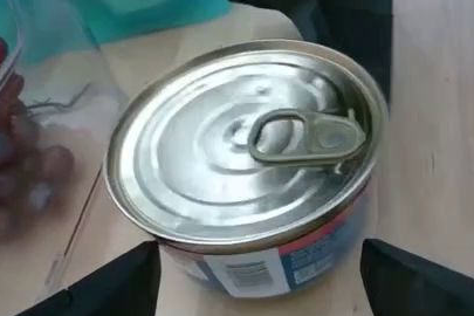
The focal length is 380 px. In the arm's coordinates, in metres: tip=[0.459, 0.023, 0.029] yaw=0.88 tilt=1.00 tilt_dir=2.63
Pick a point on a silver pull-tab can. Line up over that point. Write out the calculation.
Silver pull-tab can: pixel (252, 164)
Going straight down, the gripper lands at: (260, 253)
Gap right in the image ~ 0.001 m
Gap up in the image ~ 0.022 m
Image right, in the arm's axes = (cos(yaw), sin(yaw)) = (cos(0.88), sin(0.88)) = (0.637, 0.771)
Image up, in the arm's axes = (-sin(yaw), cos(yaw)) = (-0.771, 0.637)
Move = gap right * image right + gap up * image up = 0.001 * (0.637, 0.771) + 0.022 * (-0.771, 0.637) = (-0.016, 0.015) m
Target = tip + move = (0.459, 0.023) + (-0.016, 0.015) = (0.443, 0.038) m
Length of the move = sqrt((-0.016)**2 + 0.015**2) = 0.022 m
Lined up before moving (within 0.02 m)? 0.022 >= 0.02, so no
